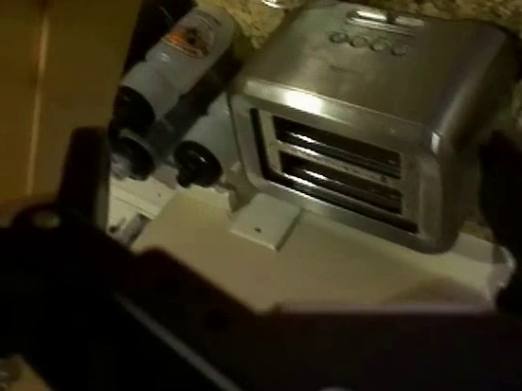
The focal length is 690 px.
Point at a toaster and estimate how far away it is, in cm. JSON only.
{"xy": [369, 96], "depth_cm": 70.5}
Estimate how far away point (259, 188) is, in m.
0.869
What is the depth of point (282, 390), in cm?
7.2
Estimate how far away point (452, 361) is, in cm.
8.7
